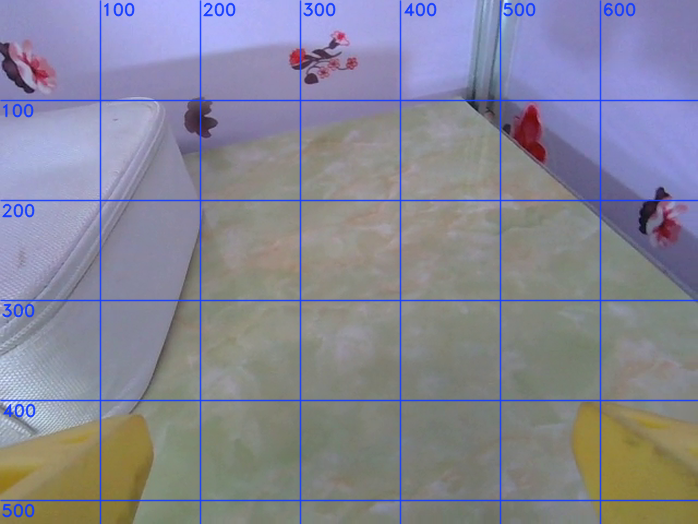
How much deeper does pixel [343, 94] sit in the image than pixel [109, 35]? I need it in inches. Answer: Around 3.5 inches.
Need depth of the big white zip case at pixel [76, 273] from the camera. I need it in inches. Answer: Around 7.2 inches.
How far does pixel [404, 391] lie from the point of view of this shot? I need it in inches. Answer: Around 8.8 inches.
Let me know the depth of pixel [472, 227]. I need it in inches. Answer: Around 12.3 inches.
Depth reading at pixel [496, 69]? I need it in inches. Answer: Around 18.2 inches.
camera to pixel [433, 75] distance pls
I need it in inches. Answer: Around 18.5 inches.
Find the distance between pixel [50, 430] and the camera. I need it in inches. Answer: Around 7.7 inches.
